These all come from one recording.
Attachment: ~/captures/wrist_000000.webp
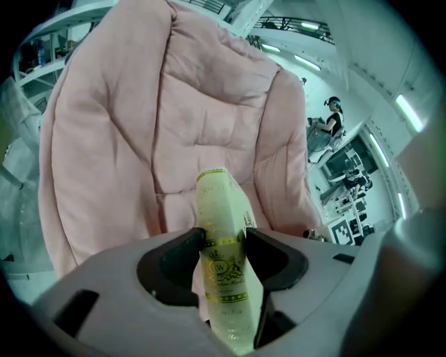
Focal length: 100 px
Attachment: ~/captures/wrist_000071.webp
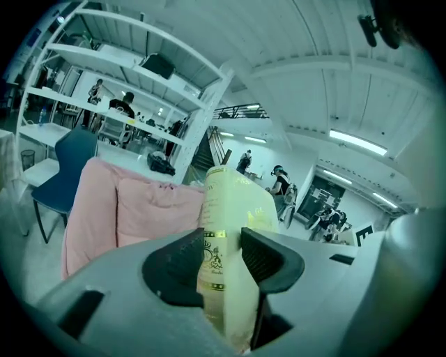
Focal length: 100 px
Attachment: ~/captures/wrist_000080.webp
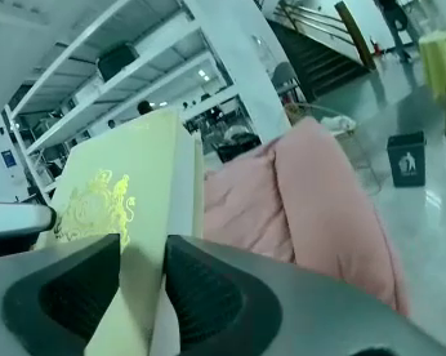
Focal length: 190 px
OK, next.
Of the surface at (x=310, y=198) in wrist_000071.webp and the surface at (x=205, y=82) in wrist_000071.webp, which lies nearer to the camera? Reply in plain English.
Comparing the surface at (x=310, y=198) in wrist_000071.webp and the surface at (x=205, y=82) in wrist_000071.webp, the smaller distance from the camera belongs to the surface at (x=205, y=82) in wrist_000071.webp.
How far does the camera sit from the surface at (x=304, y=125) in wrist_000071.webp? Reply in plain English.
The surface at (x=304, y=125) in wrist_000071.webp has a depth from the camera of 2.270 m.
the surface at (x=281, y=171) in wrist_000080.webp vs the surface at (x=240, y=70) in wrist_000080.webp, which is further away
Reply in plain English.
When the surface at (x=281, y=171) in wrist_000080.webp and the surface at (x=240, y=70) in wrist_000080.webp are compared by camera distance, the farther is the surface at (x=240, y=70) in wrist_000080.webp.
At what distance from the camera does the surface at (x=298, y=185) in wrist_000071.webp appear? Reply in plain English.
The camera is separated from the surface at (x=298, y=185) in wrist_000071.webp by 3.319 m.
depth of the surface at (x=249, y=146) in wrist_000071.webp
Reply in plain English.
Measured from the camera, the surface at (x=249, y=146) in wrist_000071.webp is 4.986 m away.
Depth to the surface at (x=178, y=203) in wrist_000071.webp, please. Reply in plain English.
The depth of the surface at (x=178, y=203) in wrist_000071.webp is 0.411 m.
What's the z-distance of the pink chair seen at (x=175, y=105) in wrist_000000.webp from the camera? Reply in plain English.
The pink chair seen at (x=175, y=105) in wrist_000000.webp sits 0.203 m from the camera.
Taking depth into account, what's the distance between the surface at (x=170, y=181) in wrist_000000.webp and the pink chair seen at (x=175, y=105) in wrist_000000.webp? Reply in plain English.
Straight-line distance, the surface at (x=170, y=181) in wrist_000000.webp to the pink chair seen at (x=175, y=105) in wrist_000000.webp: 0.189 m.
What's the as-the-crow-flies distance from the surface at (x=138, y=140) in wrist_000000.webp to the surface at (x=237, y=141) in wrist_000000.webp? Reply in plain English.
The estimated distance from the surface at (x=237, y=141) in wrist_000000.webp to the surface at (x=138, y=140) in wrist_000000.webp is 0.282 m.
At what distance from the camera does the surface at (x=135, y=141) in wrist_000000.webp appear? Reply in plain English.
The depth of the surface at (x=135, y=141) in wrist_000000.webp is 0.148 m.
